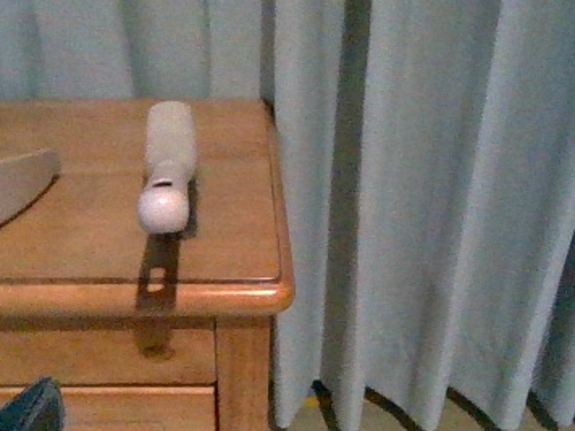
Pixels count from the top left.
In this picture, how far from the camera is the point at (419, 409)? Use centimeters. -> 94.7
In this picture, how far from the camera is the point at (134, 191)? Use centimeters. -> 54.7
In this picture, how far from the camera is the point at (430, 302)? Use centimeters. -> 88.7
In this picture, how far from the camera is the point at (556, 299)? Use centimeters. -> 90.8
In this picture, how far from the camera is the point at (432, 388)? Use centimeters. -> 91.8
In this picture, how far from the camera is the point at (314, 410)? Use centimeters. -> 100.4
